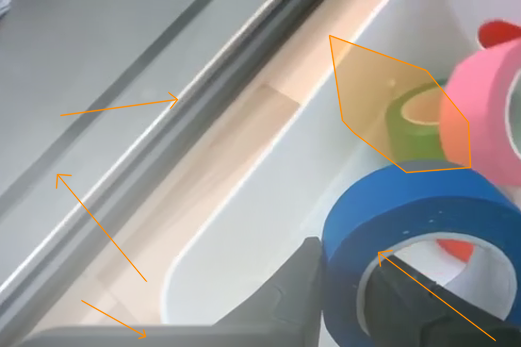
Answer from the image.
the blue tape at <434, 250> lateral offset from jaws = Right by 6.6 centimeters
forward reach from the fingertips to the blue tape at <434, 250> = 9.1 centimeters
